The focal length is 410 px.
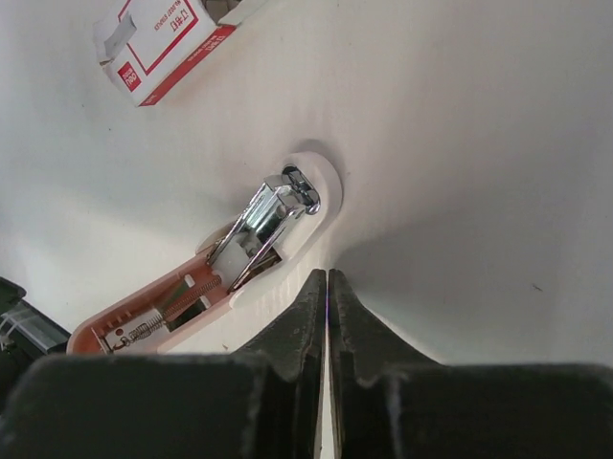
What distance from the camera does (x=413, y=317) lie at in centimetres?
13.3

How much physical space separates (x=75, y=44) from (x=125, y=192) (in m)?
0.087

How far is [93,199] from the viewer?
0.890 ft

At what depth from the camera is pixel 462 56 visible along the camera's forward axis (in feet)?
0.339

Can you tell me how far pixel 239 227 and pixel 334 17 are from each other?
3.01 inches

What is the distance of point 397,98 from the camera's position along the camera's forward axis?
11.8 centimetres

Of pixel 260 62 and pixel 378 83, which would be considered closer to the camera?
pixel 378 83

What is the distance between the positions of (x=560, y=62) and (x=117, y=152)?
0.218m

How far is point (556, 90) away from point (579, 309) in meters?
0.054

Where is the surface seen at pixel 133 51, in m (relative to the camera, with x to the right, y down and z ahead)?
(-0.070, -0.073, 0.172)

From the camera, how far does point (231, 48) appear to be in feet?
0.515

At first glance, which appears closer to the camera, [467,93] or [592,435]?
[592,435]

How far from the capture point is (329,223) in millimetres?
145

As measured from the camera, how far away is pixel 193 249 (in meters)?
0.208

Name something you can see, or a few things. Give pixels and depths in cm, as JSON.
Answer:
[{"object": "tabletop", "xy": [546, 143], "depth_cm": 9.6}]

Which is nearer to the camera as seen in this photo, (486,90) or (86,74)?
(486,90)

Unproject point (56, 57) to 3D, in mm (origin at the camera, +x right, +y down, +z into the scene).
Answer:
(-150, -104, 256)

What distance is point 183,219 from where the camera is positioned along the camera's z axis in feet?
0.682
